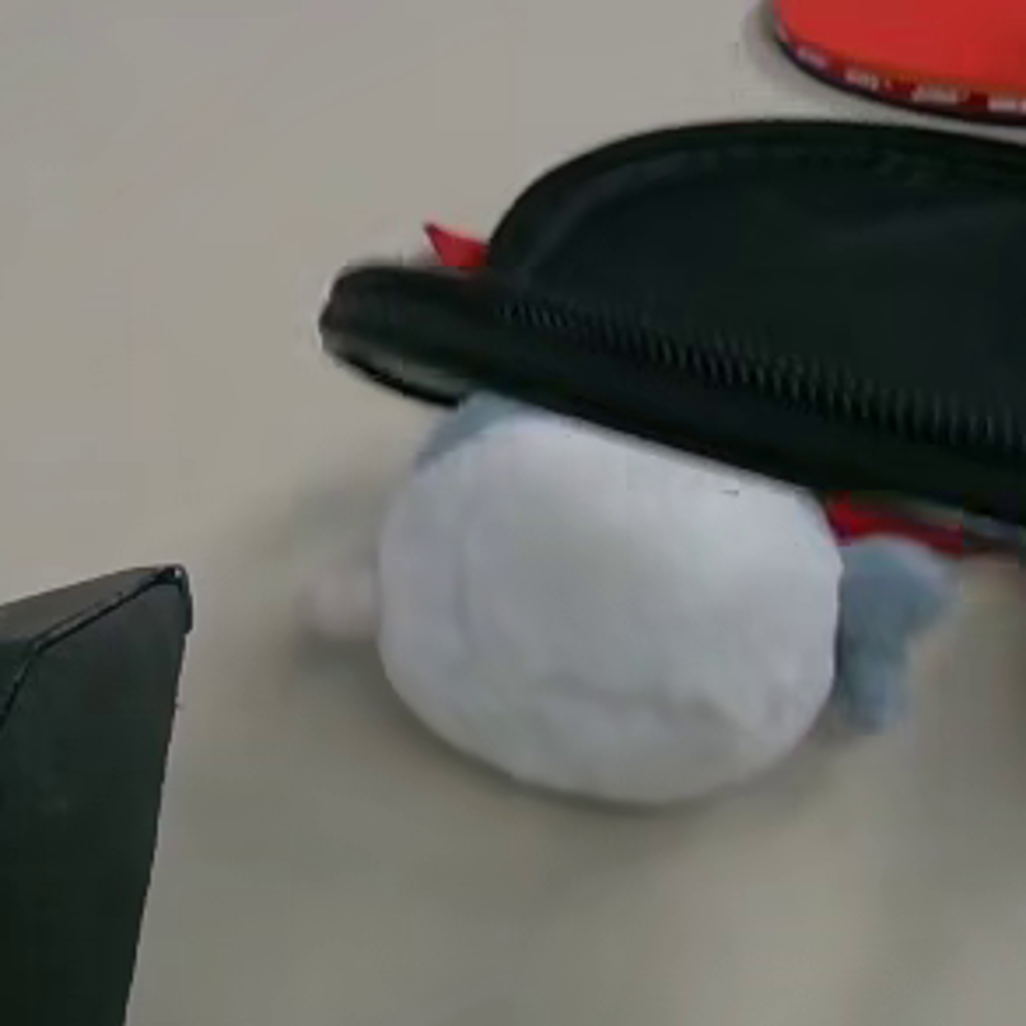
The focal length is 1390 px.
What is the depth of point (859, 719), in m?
0.214
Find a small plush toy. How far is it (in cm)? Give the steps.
Pixel: (621, 618)
Endpoints: (380, 542), (895, 714)
Apparent span = √((895 - 380)² + (714 - 542)²) = 543 px
Real span ≈ 8.3 cm
Distance = focal length · real span / apparent span = 1390 · 8.3 / 543 = 21.2 cm
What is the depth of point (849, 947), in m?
0.208
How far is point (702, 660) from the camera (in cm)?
19.5
